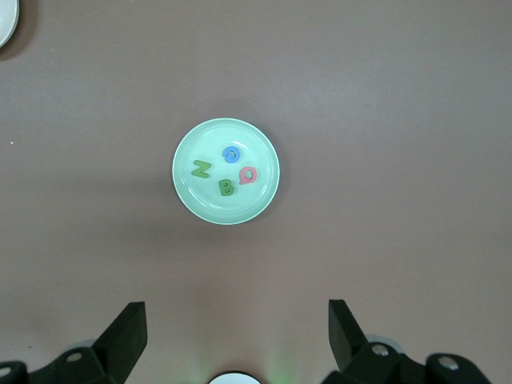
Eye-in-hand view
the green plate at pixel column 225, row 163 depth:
591 mm
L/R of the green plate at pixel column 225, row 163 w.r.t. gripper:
left
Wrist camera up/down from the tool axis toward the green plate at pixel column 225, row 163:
up
